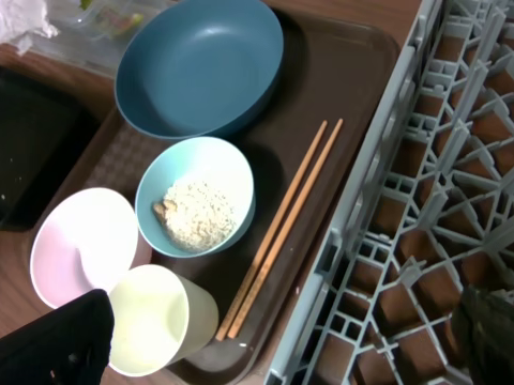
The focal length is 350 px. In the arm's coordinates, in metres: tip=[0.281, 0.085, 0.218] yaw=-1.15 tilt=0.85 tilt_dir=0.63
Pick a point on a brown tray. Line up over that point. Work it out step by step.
Brown tray: pixel (341, 54)
Spot straight below the gripper: (339, 331)
Error right in the image ≈ 0.021 m
Error up in the image ≈ 0.296 m
Image right, in the arm's axes = (cos(yaw), sin(yaw)) = (cos(-1.15), sin(-1.15)) = (0.408, -0.913)
Image up, in the arm's axes = (-sin(yaw), cos(yaw)) = (0.913, 0.408)
Move = error right × image right + error up × image up = 0.021 × (0.408, -0.913) + 0.296 × (0.913, 0.408) = (0.279, 0.102) m
Goal = tip + move = (0.281, 0.085) + (0.279, 0.102) = (0.560, 0.187) m
Length of the move = √(0.279² + 0.102²) = 0.297 m
Lined up before the move (within 0.02 m)? 0.297 ≥ 0.02, so no
